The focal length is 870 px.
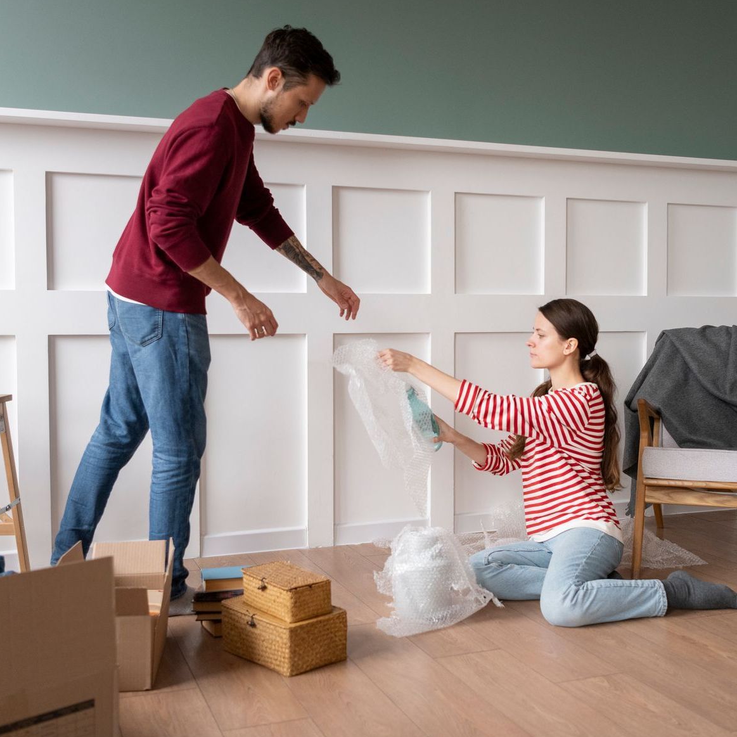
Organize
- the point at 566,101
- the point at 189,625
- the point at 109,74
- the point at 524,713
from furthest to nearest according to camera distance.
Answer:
the point at 566,101 → the point at 109,74 → the point at 189,625 → the point at 524,713

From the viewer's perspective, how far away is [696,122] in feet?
11.0

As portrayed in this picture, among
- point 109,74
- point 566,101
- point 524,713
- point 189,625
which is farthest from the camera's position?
point 566,101

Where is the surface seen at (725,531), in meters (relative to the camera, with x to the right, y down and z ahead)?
(1.28, 0.59, 3.12)

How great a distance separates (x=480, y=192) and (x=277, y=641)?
178 cm

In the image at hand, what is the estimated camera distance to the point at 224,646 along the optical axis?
1.94 metres

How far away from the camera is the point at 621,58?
324cm

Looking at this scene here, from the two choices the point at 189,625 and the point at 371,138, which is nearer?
the point at 189,625

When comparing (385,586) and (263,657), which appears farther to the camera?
(385,586)

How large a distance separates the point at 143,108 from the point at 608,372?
1.60 meters

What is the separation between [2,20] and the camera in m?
2.52

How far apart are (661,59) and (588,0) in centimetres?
37

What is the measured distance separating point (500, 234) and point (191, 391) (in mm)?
1395

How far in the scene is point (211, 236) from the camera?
2.17m

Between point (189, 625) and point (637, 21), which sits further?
point (637, 21)

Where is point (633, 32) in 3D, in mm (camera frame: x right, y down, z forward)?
(992, -1258, 3250)

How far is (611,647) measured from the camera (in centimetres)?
195

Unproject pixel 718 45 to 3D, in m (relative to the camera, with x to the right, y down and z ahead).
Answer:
(1.36, -1.26, 3.39)

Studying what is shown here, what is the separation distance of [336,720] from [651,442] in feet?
5.60

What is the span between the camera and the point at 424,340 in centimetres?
297

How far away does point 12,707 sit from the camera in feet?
3.52

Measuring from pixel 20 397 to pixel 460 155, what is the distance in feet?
5.31

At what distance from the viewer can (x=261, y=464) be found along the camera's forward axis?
9.19 feet
